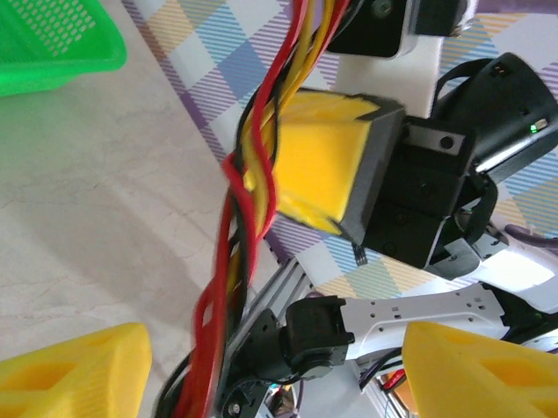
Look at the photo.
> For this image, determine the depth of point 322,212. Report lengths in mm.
113 mm
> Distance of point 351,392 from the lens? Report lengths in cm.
68.7 cm
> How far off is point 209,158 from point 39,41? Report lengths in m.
0.320 m
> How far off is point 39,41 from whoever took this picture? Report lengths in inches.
16.3 in
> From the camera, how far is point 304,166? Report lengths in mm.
108 mm
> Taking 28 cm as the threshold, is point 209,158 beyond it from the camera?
yes
